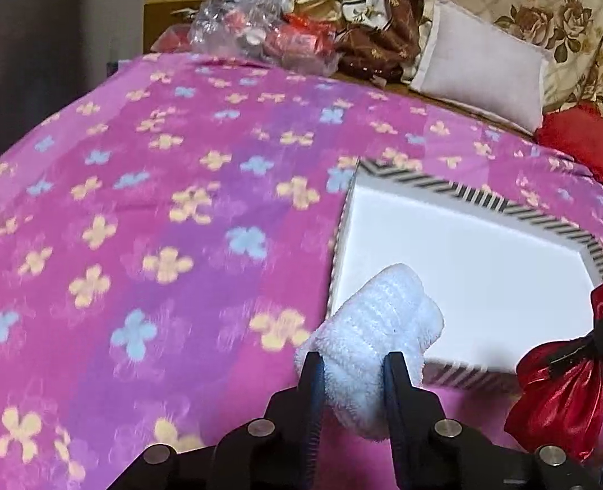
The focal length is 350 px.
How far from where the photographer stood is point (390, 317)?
0.122 meters

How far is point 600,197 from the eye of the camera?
51.7cm

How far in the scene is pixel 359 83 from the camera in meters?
0.812

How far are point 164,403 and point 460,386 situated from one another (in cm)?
20.2

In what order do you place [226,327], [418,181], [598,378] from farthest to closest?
1. [418,181]
2. [226,327]
3. [598,378]

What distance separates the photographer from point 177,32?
0.780 meters

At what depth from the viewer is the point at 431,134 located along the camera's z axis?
532mm

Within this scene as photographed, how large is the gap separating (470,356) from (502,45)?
0.993 meters

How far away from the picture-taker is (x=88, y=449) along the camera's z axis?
0.160m

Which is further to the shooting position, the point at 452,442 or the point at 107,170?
the point at 107,170

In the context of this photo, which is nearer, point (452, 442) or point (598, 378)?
point (452, 442)

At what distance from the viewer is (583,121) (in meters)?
0.683

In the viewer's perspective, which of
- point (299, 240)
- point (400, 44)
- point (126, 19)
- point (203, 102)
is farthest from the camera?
point (126, 19)

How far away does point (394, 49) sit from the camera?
77.4cm

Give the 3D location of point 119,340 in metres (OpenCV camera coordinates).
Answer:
(-0.135, 0.065, 0.220)

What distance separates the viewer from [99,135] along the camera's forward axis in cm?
42.9

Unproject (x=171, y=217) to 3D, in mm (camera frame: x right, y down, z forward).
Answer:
(-126, -28, 317)

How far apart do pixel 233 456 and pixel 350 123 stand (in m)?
0.513

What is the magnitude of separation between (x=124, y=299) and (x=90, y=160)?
0.248 m

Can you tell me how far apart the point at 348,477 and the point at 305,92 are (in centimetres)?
60.3

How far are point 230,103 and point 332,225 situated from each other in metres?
0.320

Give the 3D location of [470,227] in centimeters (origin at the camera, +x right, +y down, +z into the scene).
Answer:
(18.7, -2.2, 35.2)
